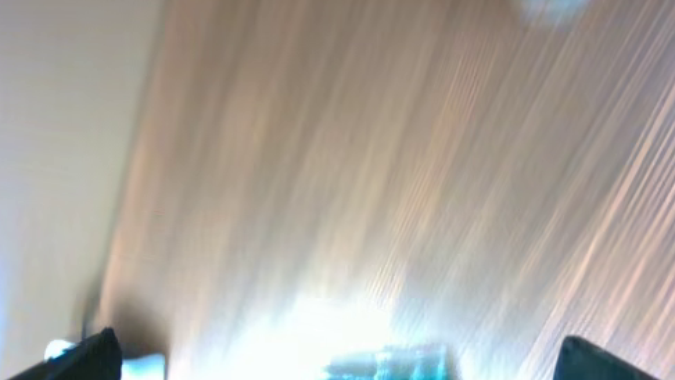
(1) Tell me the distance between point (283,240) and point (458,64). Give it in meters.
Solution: approximately 0.242 m
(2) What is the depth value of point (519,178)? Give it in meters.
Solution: approximately 0.360 m
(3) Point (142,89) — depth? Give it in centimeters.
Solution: approximately 55.8 cm
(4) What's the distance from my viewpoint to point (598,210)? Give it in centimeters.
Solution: approximately 33.5 cm
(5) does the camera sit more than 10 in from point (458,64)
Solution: yes
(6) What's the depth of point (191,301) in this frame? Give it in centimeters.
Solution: approximately 53.9 cm
